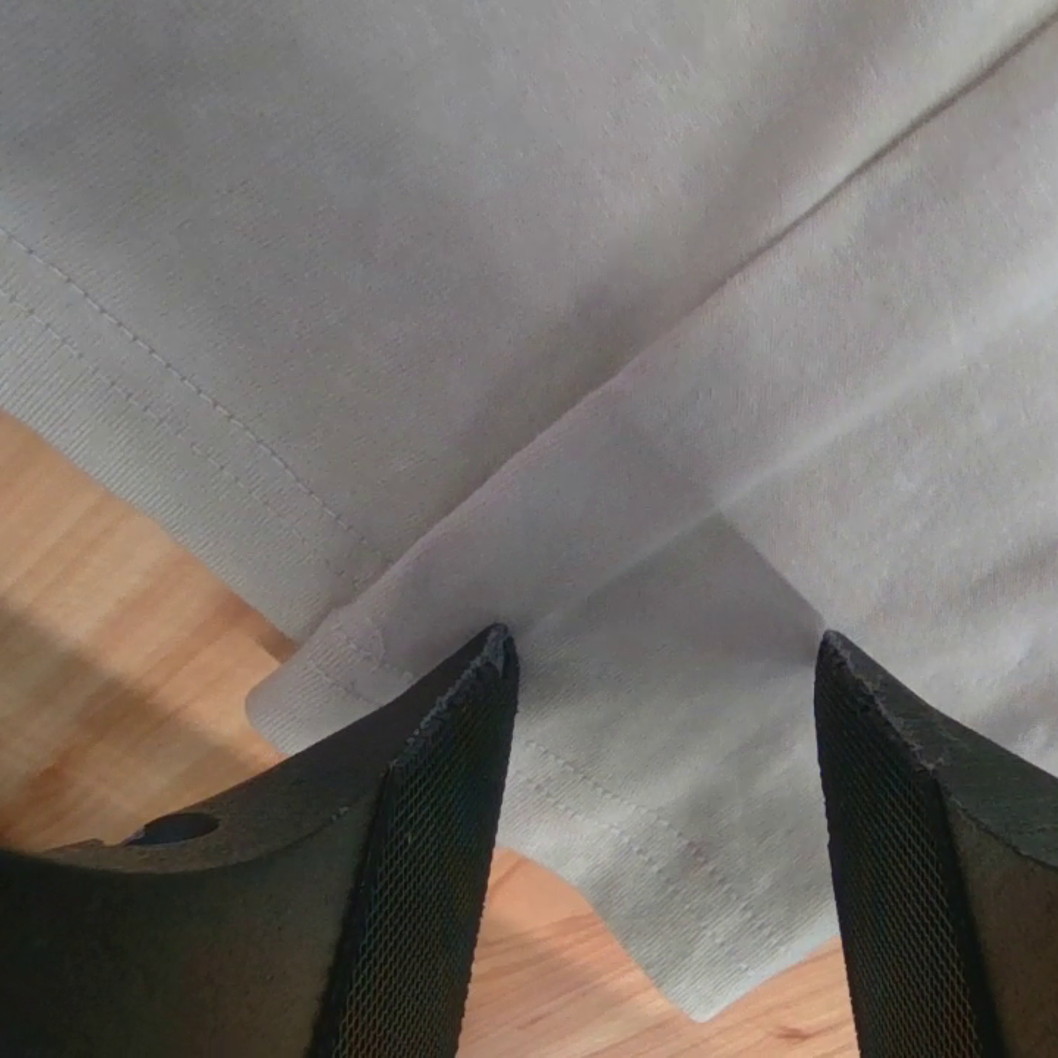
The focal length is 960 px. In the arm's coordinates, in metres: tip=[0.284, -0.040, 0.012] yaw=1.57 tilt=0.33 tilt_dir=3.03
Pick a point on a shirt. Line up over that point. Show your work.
Shirt: pixel (685, 728)
Spot straight below the gripper: (661, 642)
Offset right in the image ≈ 0.004 m
Offset up in the image ≈ -0.020 m
Image right, in the arm's axes = (cos(yaw), sin(yaw)) = (cos(1.57), sin(1.57)) = (0.001, 1.000)
Image up, in the arm's axes = (-sin(yaw), cos(yaw)) = (-1.000, 0.001)
Move = offset right × image right + offset up × image up = 0.004 × (0.001, 1.000) + (-0.020) × (-1.000, 0.001) = (0.020, 0.004) m
Target = tip + move = (0.284, -0.040) + (0.020, 0.004) = (0.304, -0.036) m
Distance to move = √(0.020² + 0.004²) = 0.02040 m
Lined up before moving (within 0.02 m)? 0.02040 ≥ 0.02, so no
